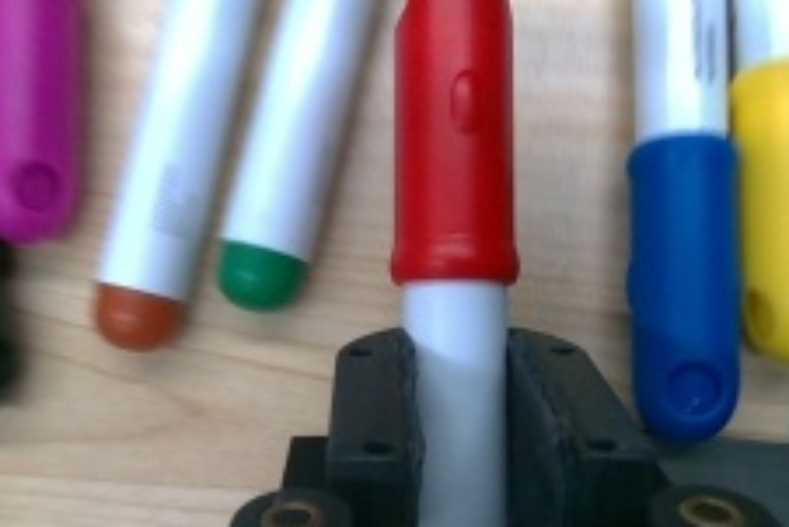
Which is the more faraway one, the red-capped marker at pixel column 455, row 260 or the blue-capped marker at pixel column 682, row 162? -> the blue-capped marker
What does the green cap at pixel column 260, row 277 measure across? -> 13 millimetres
